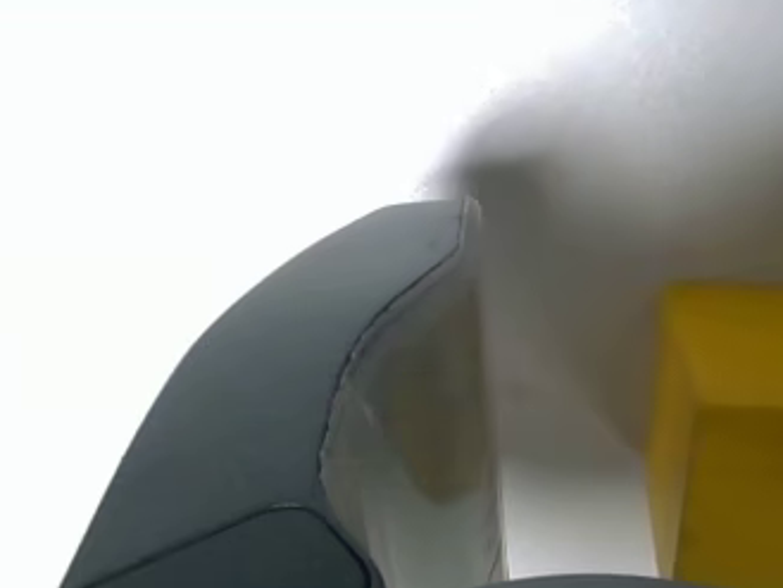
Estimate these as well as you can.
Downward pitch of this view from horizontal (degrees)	63°
